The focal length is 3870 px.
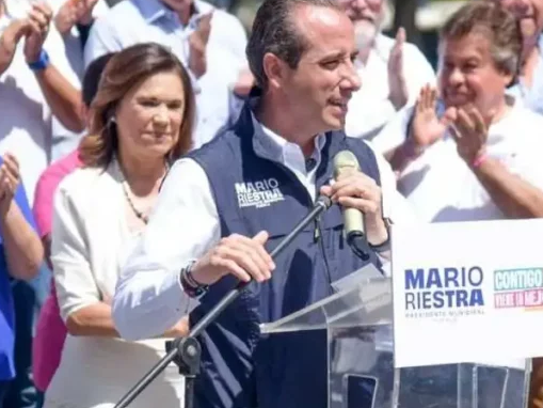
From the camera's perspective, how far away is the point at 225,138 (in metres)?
10.2

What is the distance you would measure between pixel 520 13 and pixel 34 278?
3703 millimetres

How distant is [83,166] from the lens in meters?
13.3

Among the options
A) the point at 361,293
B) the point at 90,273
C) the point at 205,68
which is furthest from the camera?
the point at 205,68

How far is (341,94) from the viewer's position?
10103 millimetres

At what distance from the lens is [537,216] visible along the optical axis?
14.1 m

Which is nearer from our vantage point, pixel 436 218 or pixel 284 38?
pixel 284 38

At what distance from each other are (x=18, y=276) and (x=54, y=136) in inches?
73.3

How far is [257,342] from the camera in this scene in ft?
32.6

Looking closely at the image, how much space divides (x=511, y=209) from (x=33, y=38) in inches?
87.8

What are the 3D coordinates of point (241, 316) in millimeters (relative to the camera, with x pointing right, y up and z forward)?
(-77, -289, 9929)

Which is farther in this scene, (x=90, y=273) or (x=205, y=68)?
(x=205, y=68)

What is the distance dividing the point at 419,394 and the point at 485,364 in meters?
0.31

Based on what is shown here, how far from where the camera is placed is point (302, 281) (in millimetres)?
9961

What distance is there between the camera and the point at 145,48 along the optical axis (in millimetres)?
13460

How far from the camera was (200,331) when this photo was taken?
9.22m

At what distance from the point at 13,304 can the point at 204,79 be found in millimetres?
2202

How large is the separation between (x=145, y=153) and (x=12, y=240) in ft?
3.06

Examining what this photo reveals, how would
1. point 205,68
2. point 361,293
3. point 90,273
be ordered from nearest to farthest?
point 361,293 → point 90,273 → point 205,68

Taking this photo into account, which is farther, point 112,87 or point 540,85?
point 540,85

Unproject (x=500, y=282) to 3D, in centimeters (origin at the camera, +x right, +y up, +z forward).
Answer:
(57, -20, 968)

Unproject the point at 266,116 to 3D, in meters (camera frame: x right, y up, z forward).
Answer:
(-0.01, 0.23, 10.29)

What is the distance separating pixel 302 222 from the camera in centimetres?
926
